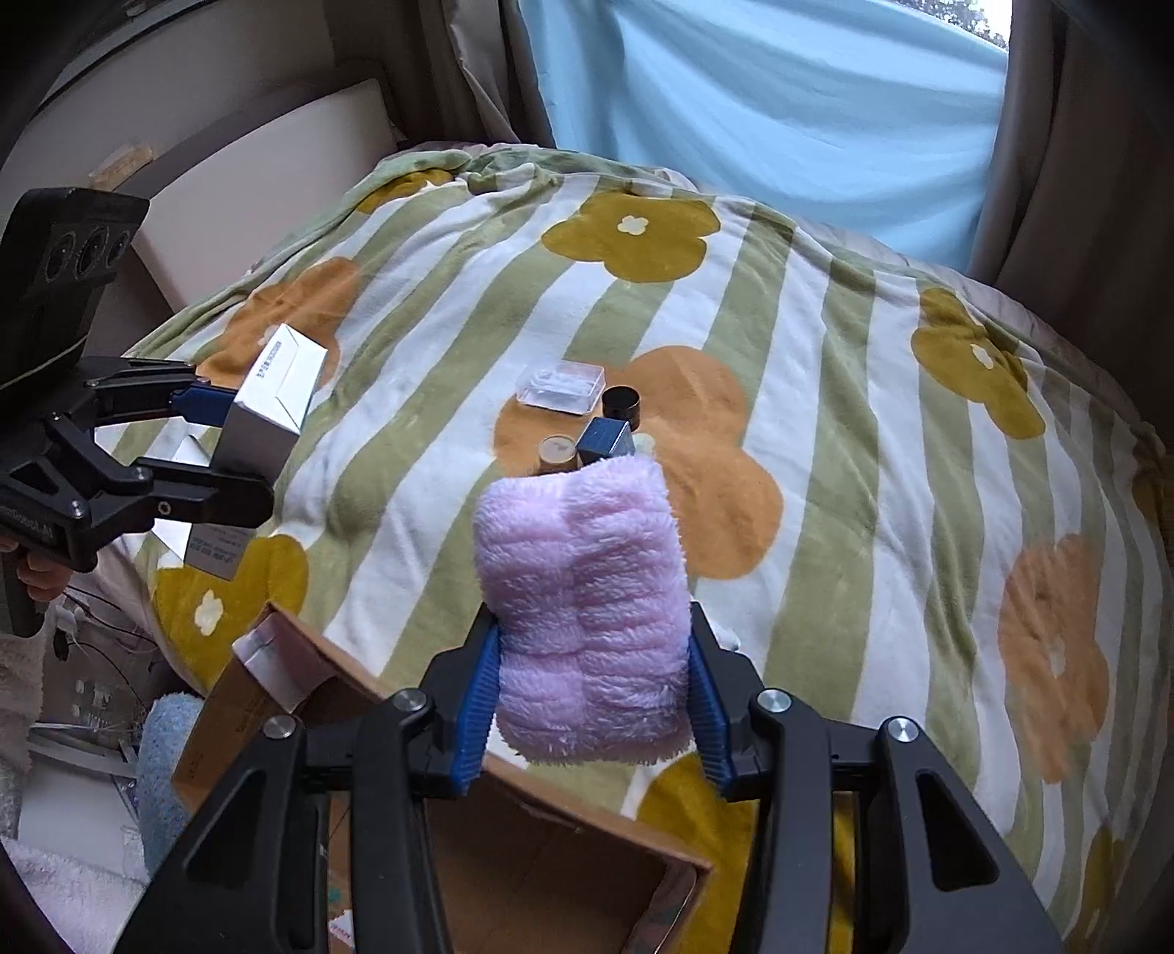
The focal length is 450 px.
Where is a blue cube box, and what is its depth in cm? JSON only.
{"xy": [605, 439], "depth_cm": 36.5}
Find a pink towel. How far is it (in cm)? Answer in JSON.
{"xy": [580, 561], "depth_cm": 10.3}
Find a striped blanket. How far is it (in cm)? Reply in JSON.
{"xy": [919, 501], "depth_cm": 33.3}
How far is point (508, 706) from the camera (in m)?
0.102
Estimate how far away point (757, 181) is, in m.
0.788
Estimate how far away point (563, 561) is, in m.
0.103
